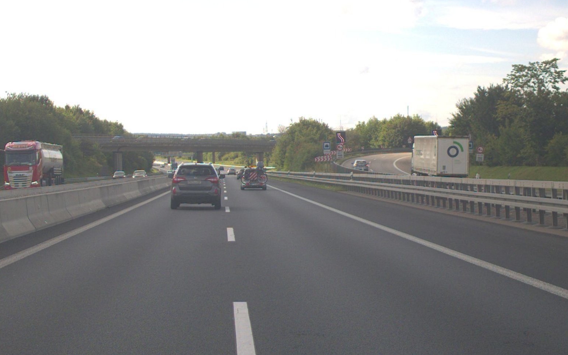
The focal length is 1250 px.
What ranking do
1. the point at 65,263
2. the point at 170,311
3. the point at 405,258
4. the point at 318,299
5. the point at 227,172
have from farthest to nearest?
the point at 227,172, the point at 405,258, the point at 65,263, the point at 318,299, the point at 170,311

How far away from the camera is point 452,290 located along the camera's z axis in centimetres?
1554

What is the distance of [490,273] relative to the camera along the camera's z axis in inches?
719

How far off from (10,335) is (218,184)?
33.1m

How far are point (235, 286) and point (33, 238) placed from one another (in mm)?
10656

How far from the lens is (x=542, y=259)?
20578 mm

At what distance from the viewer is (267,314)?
42.4ft

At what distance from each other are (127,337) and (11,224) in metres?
14.7

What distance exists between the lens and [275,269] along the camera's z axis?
19.0 m

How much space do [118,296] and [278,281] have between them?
9.21 ft

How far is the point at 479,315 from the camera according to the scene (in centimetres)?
1299

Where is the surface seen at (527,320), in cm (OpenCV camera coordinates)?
(243, 142, 1259)

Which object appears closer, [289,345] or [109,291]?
[289,345]

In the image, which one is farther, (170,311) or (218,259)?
(218,259)

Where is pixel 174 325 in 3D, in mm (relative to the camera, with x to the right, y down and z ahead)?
(-1054, 1415, 12034)

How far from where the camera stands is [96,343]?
35.1 feet

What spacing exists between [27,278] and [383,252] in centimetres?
764

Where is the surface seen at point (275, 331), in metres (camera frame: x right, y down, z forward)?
(-0.08, 1.41, 11.57)

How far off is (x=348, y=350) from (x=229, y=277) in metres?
7.03

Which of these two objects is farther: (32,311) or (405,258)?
(405,258)

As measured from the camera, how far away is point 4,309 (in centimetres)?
1321

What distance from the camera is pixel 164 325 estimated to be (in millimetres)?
12039

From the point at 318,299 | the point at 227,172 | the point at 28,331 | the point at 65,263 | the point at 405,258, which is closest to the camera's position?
the point at 28,331
